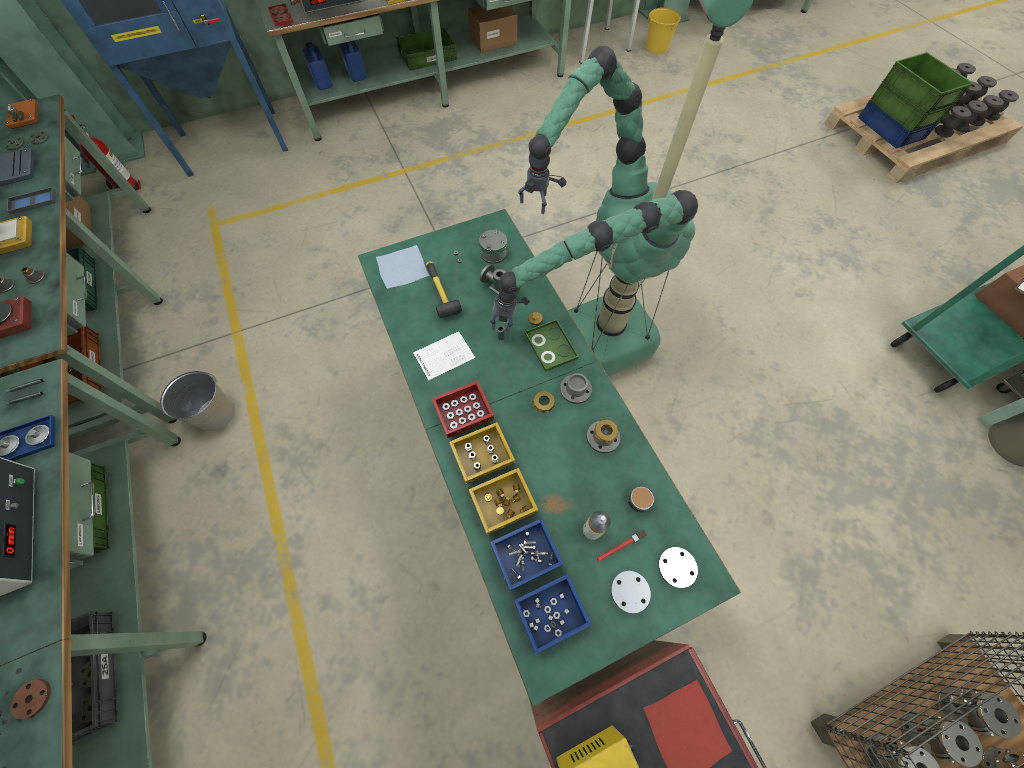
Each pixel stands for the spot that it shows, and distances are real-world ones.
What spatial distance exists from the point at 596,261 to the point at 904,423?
80.40 inches

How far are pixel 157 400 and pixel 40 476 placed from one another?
110.7cm

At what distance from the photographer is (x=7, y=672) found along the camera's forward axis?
4.551ft

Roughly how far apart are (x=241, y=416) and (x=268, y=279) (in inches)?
39.23

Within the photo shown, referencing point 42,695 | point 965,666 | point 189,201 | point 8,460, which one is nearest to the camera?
point 42,695

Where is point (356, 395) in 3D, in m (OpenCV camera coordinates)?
(-0.907, 0.067, 2.701)

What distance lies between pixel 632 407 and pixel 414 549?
141.7 centimetres

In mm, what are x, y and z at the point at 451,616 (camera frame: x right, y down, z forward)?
(-284, 1093, 2176)

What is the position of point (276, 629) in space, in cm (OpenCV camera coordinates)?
(-109.3, 113.9, 214.8)

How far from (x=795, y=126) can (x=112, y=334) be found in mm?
5142

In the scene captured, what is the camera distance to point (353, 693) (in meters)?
2.036

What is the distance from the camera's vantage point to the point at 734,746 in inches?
49.69

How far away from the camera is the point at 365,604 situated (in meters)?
2.197

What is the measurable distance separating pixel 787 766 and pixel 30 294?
381.8cm

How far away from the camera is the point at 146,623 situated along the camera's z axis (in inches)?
84.89

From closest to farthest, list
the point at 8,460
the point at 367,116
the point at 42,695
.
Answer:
the point at 42,695 → the point at 8,460 → the point at 367,116

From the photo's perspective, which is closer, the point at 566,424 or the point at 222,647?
the point at 566,424

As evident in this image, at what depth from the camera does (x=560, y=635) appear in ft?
4.681

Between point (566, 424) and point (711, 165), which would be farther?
point (711, 165)

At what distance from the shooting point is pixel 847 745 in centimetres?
179.0

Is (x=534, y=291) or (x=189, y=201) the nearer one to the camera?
(x=534, y=291)

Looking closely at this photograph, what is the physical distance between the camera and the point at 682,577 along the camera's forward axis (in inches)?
59.19

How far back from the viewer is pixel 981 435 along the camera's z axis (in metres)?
2.606
